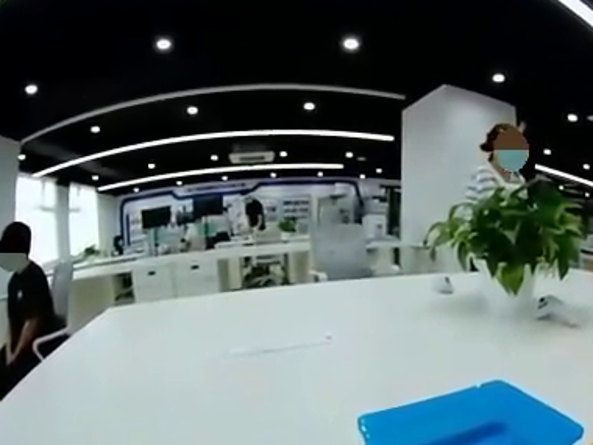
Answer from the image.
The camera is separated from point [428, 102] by 317 cm.
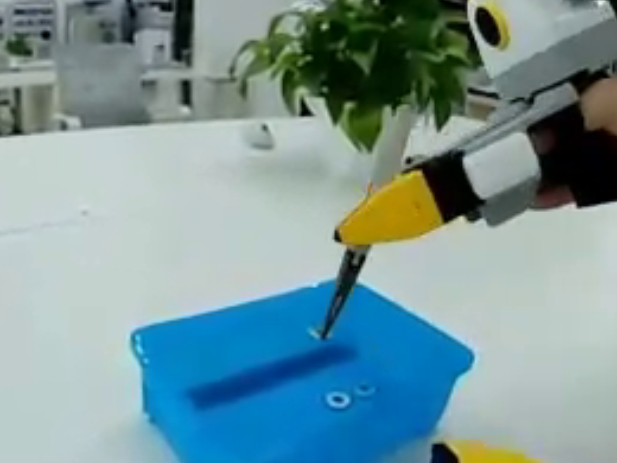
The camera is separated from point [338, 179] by 82 cm.
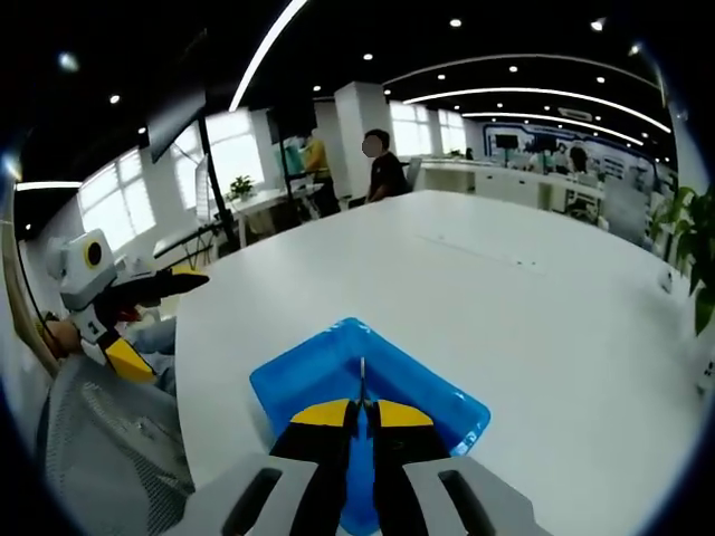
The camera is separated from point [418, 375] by 18 cm.
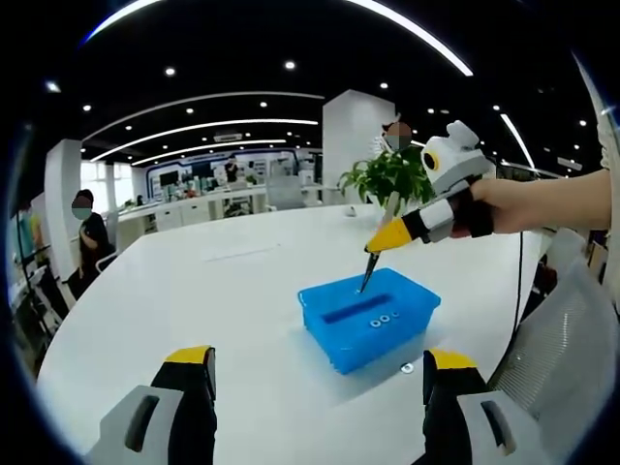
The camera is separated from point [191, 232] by 78 cm.
